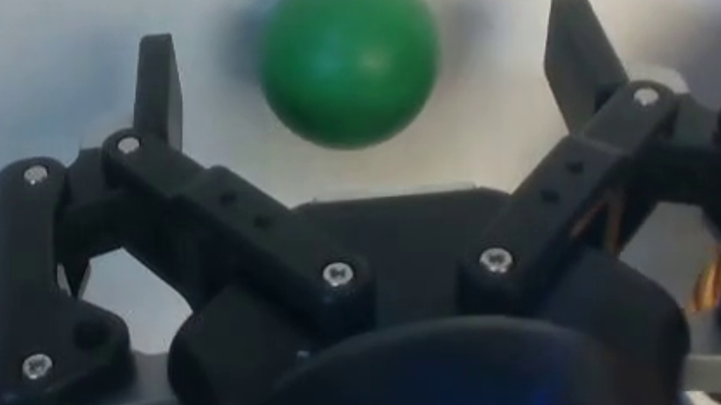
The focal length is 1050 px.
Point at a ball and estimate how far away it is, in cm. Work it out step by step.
Pixel: (351, 54)
Edges: (265, 14), (428, 96)
Size in the image = sqrt((428 - 265)^2 + (96 - 14)^2) = 182 px
Real size ≈ 4.3 cm
Distance = focal length * real size / size in the image = 1050 * 4.3 / 182 = 24.8 cm
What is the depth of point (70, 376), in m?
0.141
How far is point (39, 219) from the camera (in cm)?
16.7
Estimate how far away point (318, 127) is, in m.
0.245
